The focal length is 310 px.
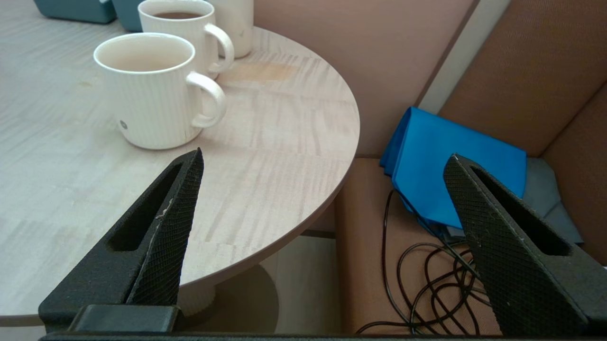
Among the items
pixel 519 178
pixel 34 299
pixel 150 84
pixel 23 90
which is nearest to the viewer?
pixel 34 299

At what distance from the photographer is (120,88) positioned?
26.2 cm

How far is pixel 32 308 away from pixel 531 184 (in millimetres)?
794

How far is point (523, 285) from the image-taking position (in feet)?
0.247

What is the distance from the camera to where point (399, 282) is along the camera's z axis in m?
0.556

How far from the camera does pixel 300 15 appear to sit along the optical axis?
0.639m

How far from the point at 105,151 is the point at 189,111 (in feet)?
0.292

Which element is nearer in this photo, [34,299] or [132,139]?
[34,299]

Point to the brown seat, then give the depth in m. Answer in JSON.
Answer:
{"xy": [370, 246], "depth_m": 0.614}

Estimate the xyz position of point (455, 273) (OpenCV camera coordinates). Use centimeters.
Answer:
(27.6, 18.7, 55.5)

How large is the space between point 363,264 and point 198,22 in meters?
0.482

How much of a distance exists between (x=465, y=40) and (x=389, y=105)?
217mm

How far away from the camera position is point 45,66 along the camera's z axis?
39.2cm

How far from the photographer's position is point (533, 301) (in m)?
0.072

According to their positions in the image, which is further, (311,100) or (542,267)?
(311,100)

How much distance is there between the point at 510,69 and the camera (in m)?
0.609

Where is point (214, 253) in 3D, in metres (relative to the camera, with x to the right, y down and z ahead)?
(-0.070, 0.064, 0.238)

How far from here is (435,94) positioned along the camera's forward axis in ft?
2.354
